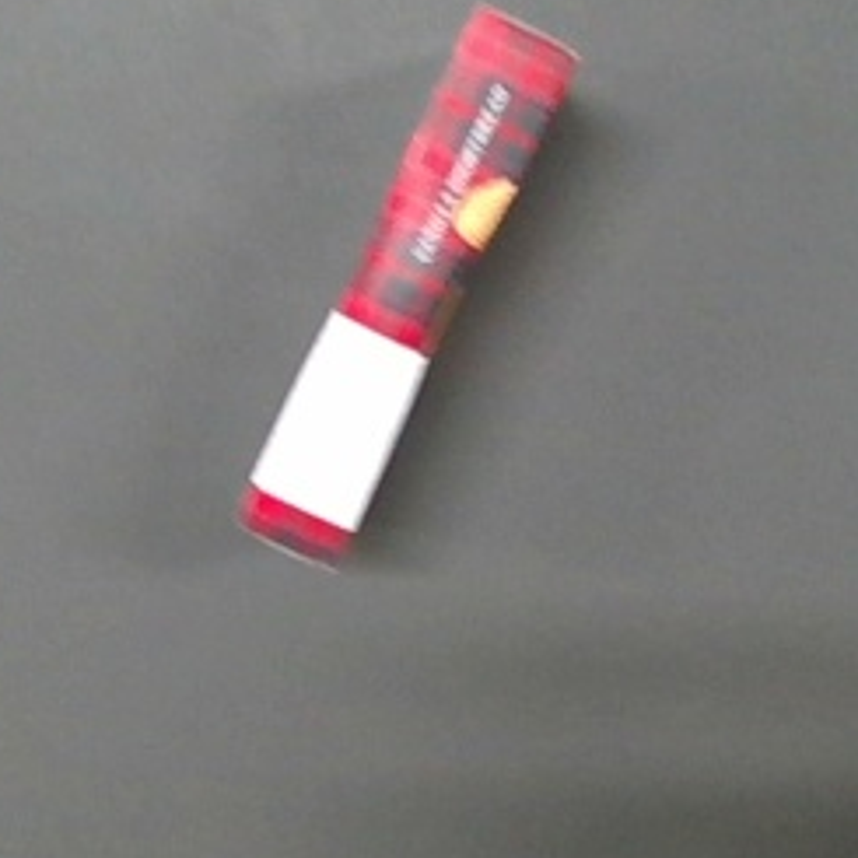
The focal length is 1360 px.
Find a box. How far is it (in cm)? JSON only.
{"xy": [411, 278], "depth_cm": 50.6}
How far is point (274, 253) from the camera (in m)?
0.598
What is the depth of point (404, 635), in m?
0.639
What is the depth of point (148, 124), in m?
0.586
